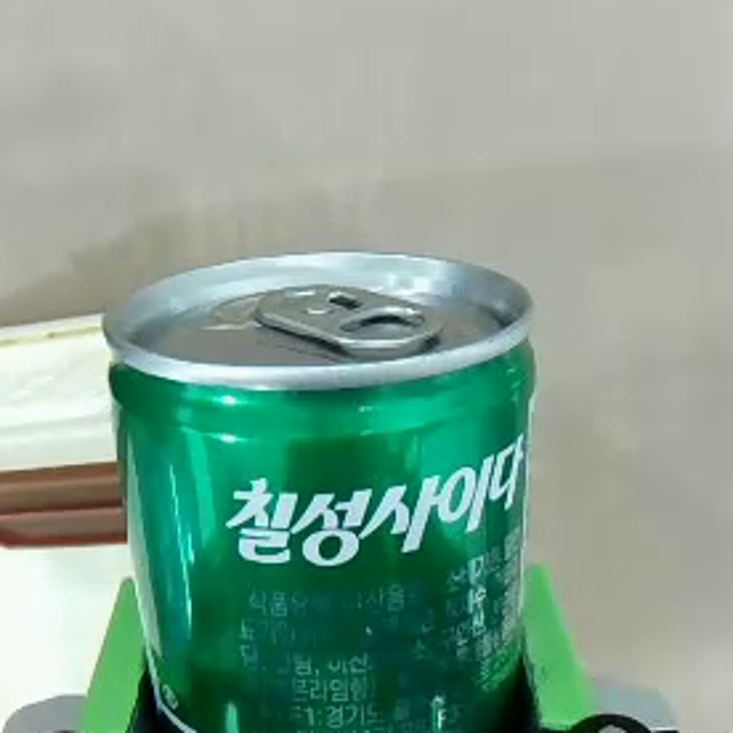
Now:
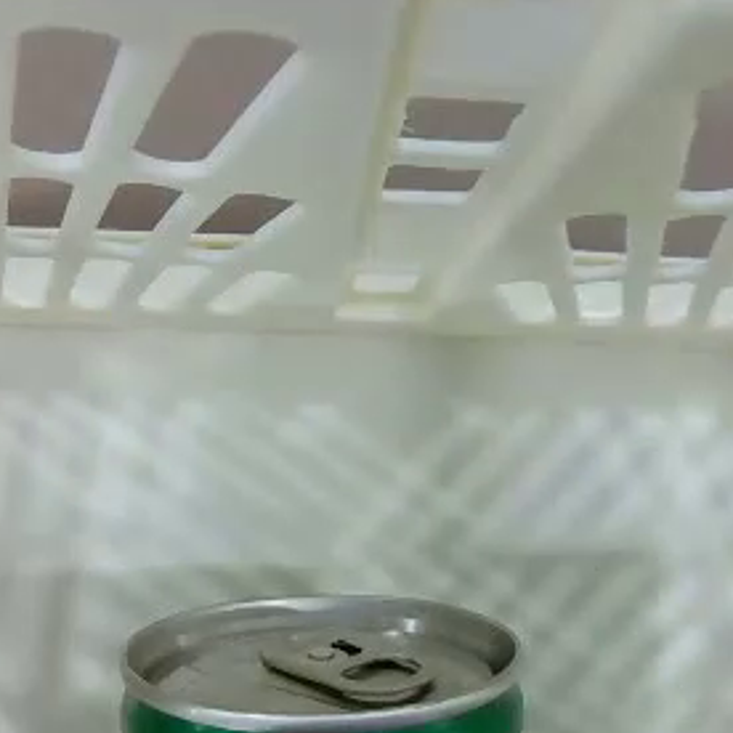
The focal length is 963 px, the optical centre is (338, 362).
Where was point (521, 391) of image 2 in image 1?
hidden
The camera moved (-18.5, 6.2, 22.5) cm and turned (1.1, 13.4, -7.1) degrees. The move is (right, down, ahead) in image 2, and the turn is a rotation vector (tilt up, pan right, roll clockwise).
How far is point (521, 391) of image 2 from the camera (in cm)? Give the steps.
In image 1: hidden, so can't triangulate
Depth by eye ≈ 17.3 cm
